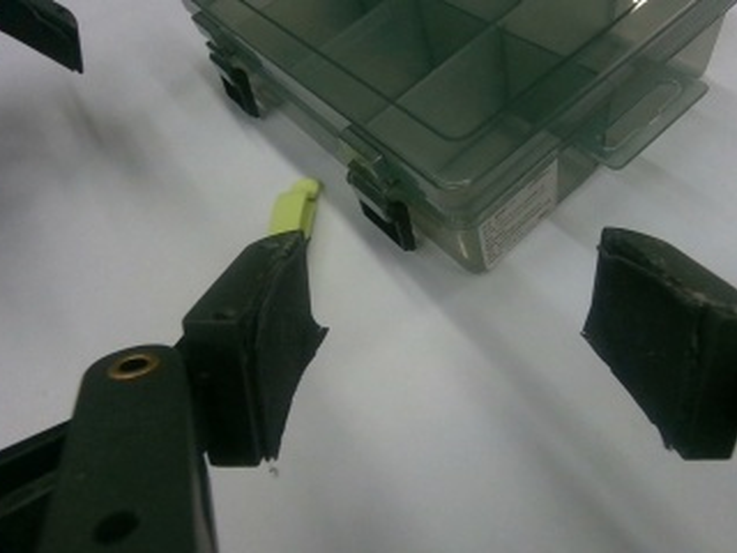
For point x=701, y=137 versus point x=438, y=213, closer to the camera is point x=438, y=213.
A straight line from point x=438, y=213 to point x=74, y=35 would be 19 cm long.
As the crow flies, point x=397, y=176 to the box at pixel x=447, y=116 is 2 cm.
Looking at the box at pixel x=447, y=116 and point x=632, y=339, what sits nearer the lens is point x=632, y=339.
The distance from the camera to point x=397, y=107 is 16 cm.
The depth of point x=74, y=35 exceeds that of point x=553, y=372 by 8 cm.
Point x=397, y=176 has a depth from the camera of 15 cm.
